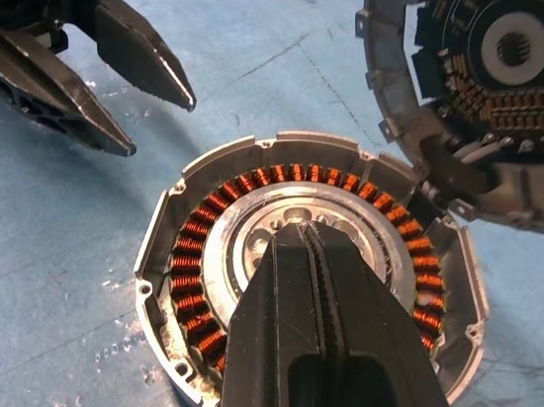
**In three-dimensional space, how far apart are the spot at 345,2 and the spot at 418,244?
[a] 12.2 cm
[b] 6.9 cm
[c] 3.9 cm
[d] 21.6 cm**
d

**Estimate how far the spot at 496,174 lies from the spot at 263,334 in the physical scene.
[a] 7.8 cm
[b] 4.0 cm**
a

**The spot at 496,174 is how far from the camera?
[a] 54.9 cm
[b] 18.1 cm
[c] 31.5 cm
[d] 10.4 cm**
d

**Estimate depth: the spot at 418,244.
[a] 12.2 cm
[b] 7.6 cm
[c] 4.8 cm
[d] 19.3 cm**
a

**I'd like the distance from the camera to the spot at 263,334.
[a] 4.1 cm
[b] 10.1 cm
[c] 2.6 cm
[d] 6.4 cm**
d

